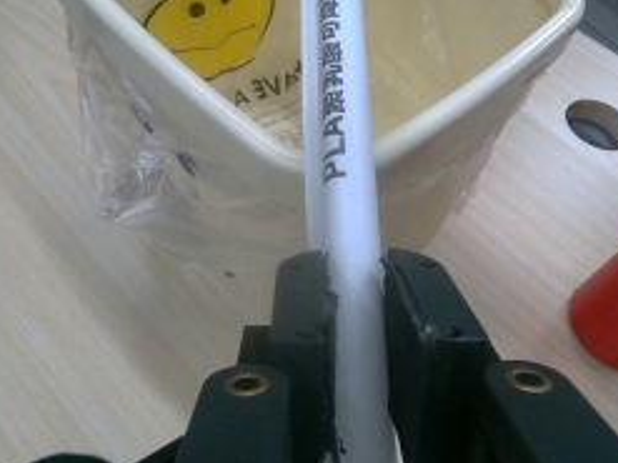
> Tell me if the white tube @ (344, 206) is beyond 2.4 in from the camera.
Yes.
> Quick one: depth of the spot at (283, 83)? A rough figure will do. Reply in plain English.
The spot at (283, 83) is at a depth of 14 in.
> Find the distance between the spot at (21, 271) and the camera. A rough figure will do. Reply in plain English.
Looking through the camera, the spot at (21, 271) is about 11 in away.
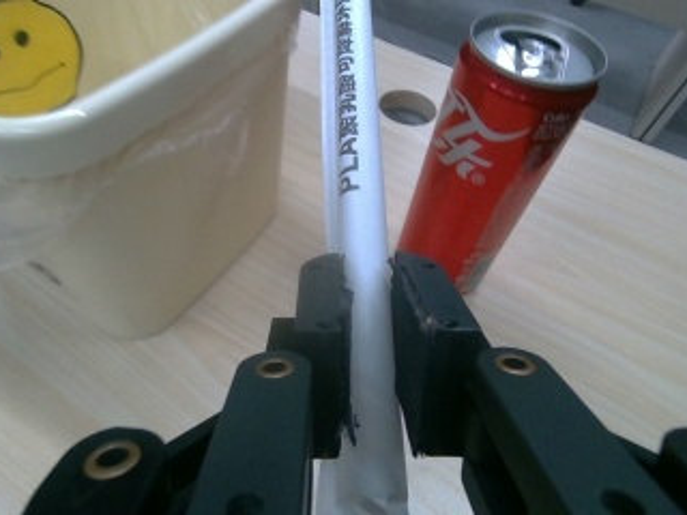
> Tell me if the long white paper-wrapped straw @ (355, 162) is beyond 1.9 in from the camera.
Yes.
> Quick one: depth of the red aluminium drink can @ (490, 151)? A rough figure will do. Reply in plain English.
The red aluminium drink can @ (490, 151) is at a depth of 8 in.
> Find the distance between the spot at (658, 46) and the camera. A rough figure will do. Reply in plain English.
Looking through the camera, the spot at (658, 46) is about 75 in away.
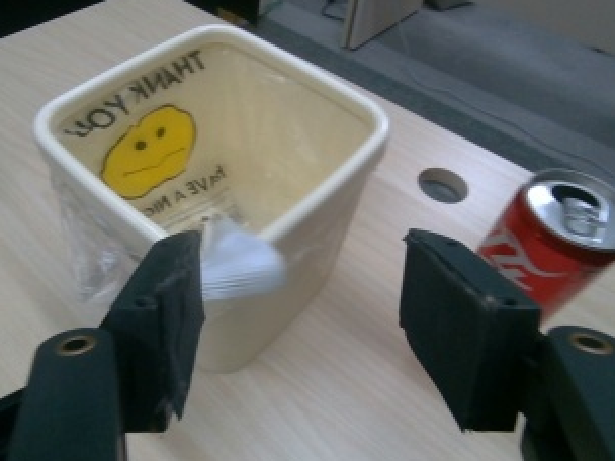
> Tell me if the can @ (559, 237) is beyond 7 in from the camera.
Yes.
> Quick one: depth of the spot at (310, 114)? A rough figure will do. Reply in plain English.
The spot at (310, 114) is at a depth of 12 in.
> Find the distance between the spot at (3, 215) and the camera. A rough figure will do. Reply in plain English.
Looking through the camera, the spot at (3, 215) is about 14 in away.
